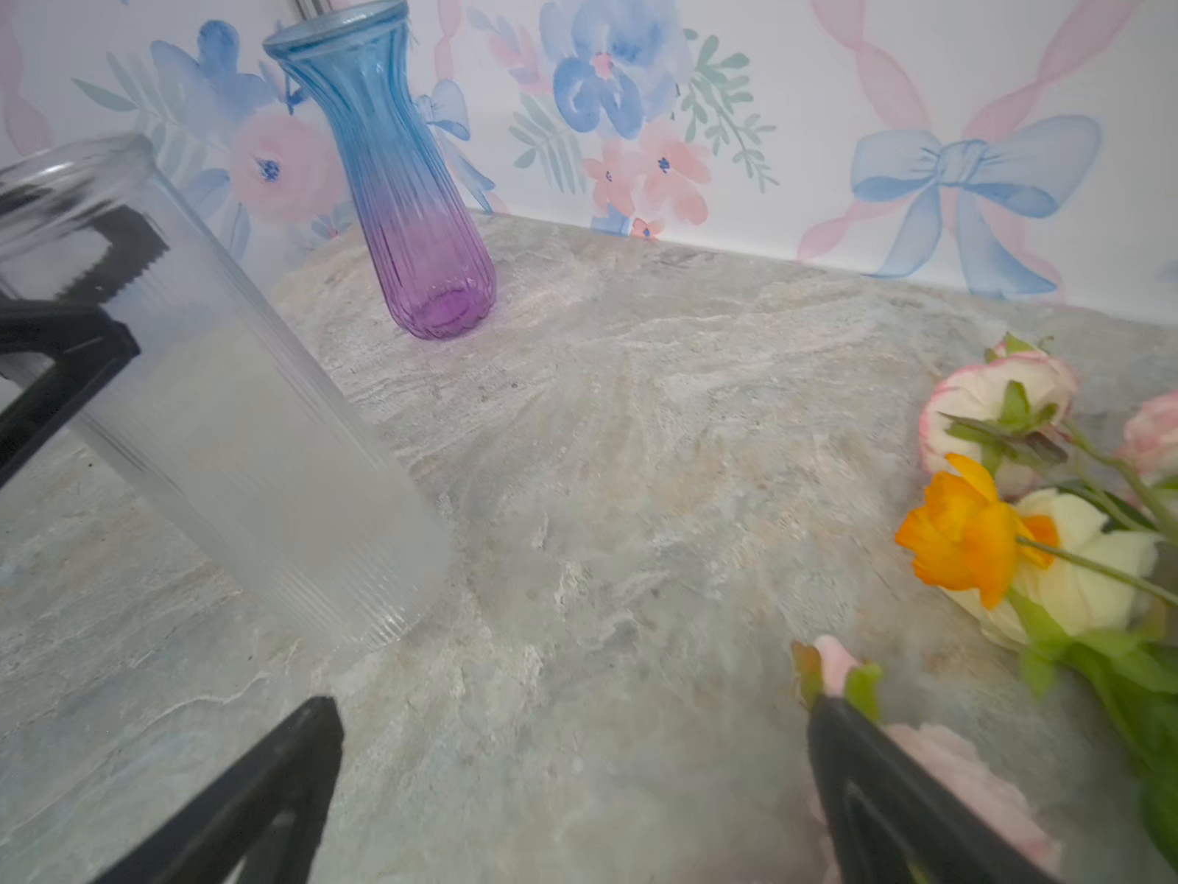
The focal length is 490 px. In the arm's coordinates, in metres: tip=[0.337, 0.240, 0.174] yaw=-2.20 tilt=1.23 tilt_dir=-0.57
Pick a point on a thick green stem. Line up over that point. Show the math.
Thick green stem: at (1150, 587)
Spot straight below the gripper: (633, 845)
Error right in the picture ~ 0.212 m
Error up in the picture ~ 0.064 m
Picture right, in the arm's axes = (cos(yaw), sin(yaw)) = (cos(-2.20), sin(-2.20)) = (-0.589, -0.808)
Picture up, in the arm's axes = (-sin(yaw), cos(yaw)) = (0.808, -0.589)
Move = error right * picture right + error up * picture up = 0.212 * (-0.589, -0.808) + 0.064 * (0.808, -0.589) = (-0.073, -0.209) m
Goal = tip + move = (0.337, 0.240) + (-0.073, -0.209) = (0.264, 0.031) m
Length of the move = sqrt((-0.073)**2 + (-0.209)**2) = 0.221 m
Already lined up (within 0.02 m)? 0.221 >= 0.02, so no
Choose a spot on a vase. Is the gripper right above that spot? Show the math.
Vase: at (344, 50)
Spot straight below the gripper: (633, 845)
Error right in the picture ~ -0.132 m
Error up in the picture ~ 0.360 m
Picture right, in the arm's axes = (cos(yaw), sin(yaw)) = (cos(-2.20), sin(-2.20)) = (-0.589, -0.808)
Picture up, in the arm's axes = (-sin(yaw), cos(yaw)) = (0.808, -0.589)
Move = error right * picture right + error up * picture up = -0.132 * (-0.589, -0.808) + 0.360 * (0.808, -0.589) = (0.369, -0.105) m
Goal = tip + move = (0.337, 0.240) + (0.369, -0.105) = (0.706, 0.135) m
Length of the move = sqrt(0.369**2 + (-0.105)**2) = 0.384 m
Lined up (within 0.02 m)? 0.384 >= 0.02, so no
